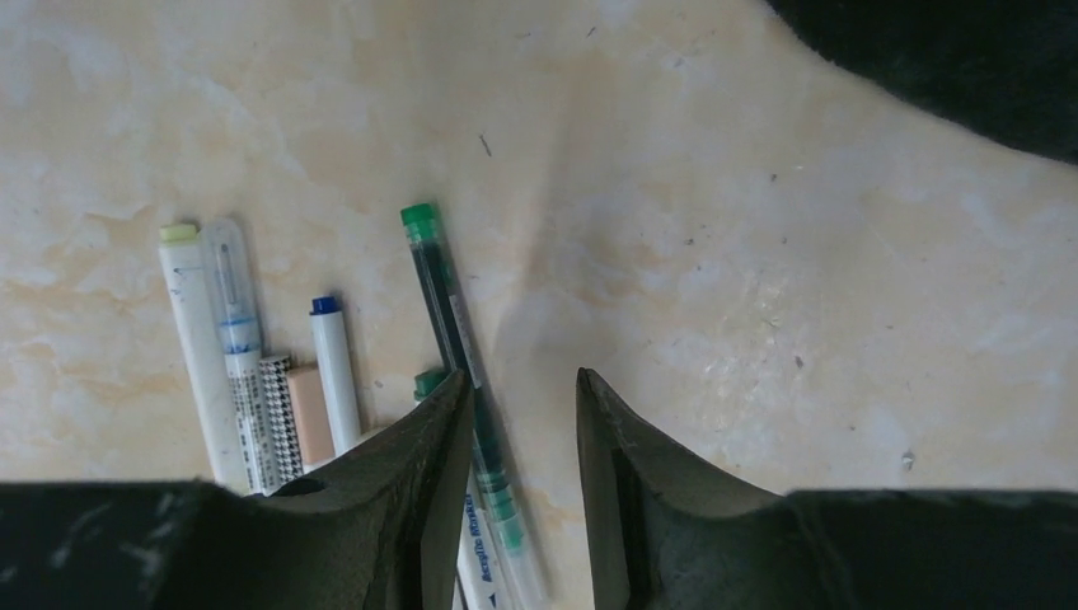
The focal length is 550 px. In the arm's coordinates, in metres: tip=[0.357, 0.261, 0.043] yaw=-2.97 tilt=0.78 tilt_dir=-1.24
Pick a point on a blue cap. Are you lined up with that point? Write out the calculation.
Blue cap: pixel (326, 305)
Where the gripper would land if lowered vertically: (538, 365)
Offset right in the picture ≈ -0.068 m
Offset up in the picture ≈ 0.019 m
Picture right, in the arm's axes = (cos(yaw), sin(yaw)) = (cos(-2.97), sin(-2.97)) = (-0.985, -0.171)
Picture up, in the arm's axes = (-sin(yaw), cos(yaw)) = (0.171, -0.985)
Move = offset right × picture right + offset up × picture up = -0.068 × (-0.985, -0.171) + 0.019 × (0.171, -0.985) = (0.070, -0.007) m
Goal = tip + move = (0.357, 0.261) + (0.070, -0.007) = (0.427, 0.254) m
Length of the move = √(0.070² + (-0.007)²) = 0.070 m
Lined up (within 0.02 m)? 0.070 ≥ 0.02, so no
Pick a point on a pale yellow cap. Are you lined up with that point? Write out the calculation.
Pale yellow cap: pixel (179, 233)
Where the gripper would land if lowered vertically: (538, 365)
Offset right in the picture ≈ -0.118 m
Offset up in the picture ≈ 0.042 m
Picture right, in the arm's axes = (cos(yaw), sin(yaw)) = (cos(-2.97), sin(-2.97)) = (-0.985, -0.171)
Picture up, in the arm's axes = (-sin(yaw), cos(yaw)) = (0.171, -0.985)
Move = offset right × picture right + offset up × picture up = -0.118 × (-0.985, -0.171) + 0.042 × (0.171, -0.985) = (0.123, -0.021) m
Goal = tip + move = (0.357, 0.261) + (0.123, -0.021) = (0.480, 0.240) m
Length of the move = √(0.123² + (-0.021)²) = 0.125 m
Lined up (within 0.02 m)? 0.125 ≥ 0.02, so no
